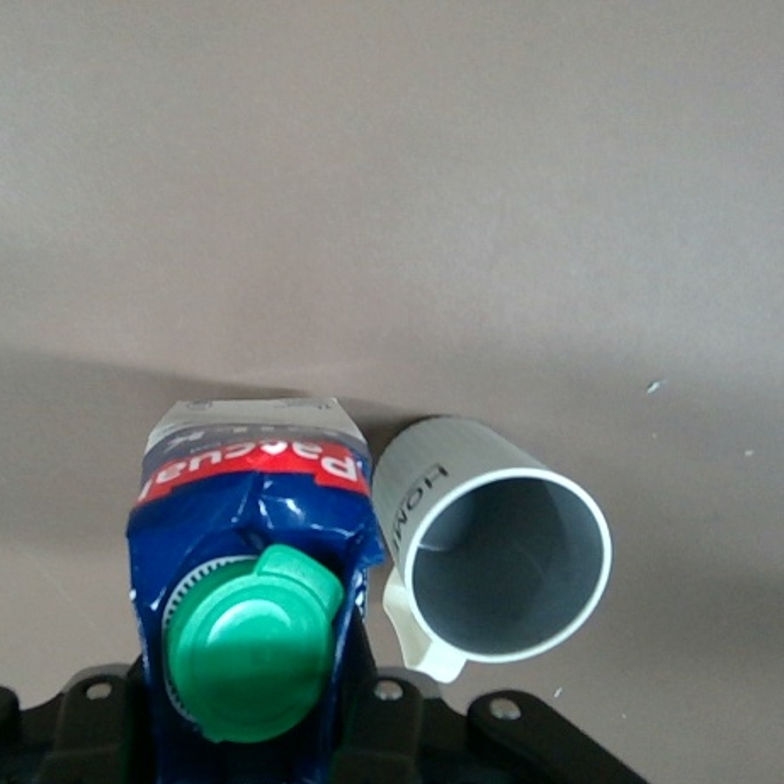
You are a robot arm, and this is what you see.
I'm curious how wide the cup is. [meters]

0.080

